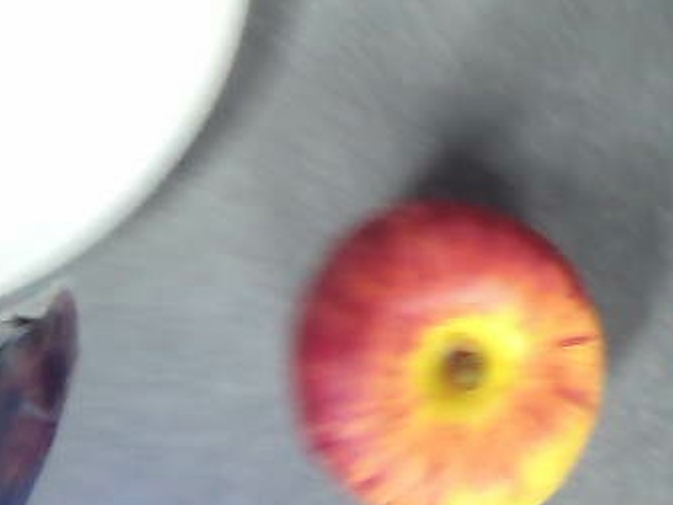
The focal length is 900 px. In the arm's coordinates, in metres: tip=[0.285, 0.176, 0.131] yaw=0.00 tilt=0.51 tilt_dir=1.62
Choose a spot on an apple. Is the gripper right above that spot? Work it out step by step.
Apple: at (453, 353)
Going straight down, the gripper lands at: (389, 301)
Offset right in the picture ~ 0.013 m
Offset up in the picture ~ -0.011 m
Picture right, in the arm's axes = (cos(yaw), sin(yaw)) = (cos(0.00), sin(0.00)) = (1.000, 0.000)
Picture up, in the arm's axes = (-sin(yaw), cos(yaw)) = (0.000, 1.000)
Move = offset right * picture right + offset up * picture up = 0.013 * (1.000, 0.000) + (-0.011) * (0.000, 1.000) = (0.013, -0.011) m
New position = tip + move = (0.285, 0.176) + (0.013, -0.011) = (0.298, 0.165) m
Distance to move = sqrt(0.013**2 + (-0.011)**2) = 0.017 m
Lined up (within 0.02 m)? 0.017 < 0.02, so yes
